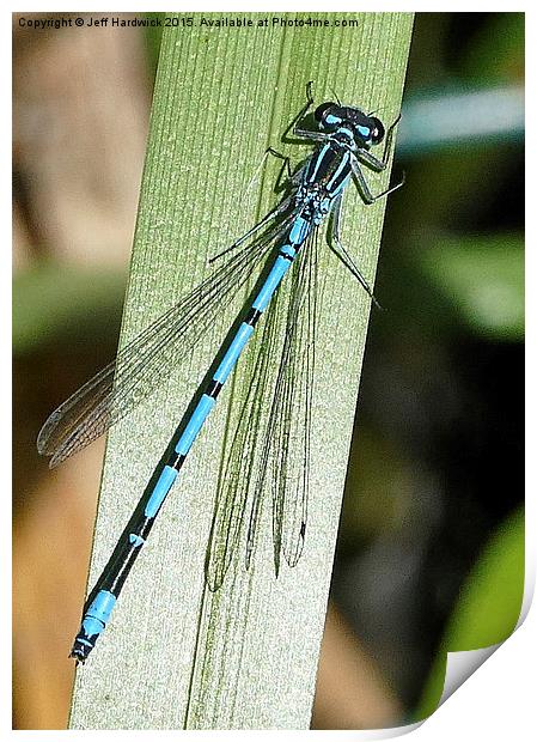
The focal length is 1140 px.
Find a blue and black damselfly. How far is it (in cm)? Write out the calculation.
Position in the image: (281, 390)
Opposite edges: (85, 658), (358, 108)
Apparent span = √((358 - 85)² + (658 - 108)²) = 614 px
Physical span ≈ 3.4 cm
Distance = focal length × physical span / apparent span = 1140 × 3.4 / 614 = 6.3 cm
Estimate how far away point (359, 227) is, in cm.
6.3
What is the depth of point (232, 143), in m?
0.063
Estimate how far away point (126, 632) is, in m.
0.063
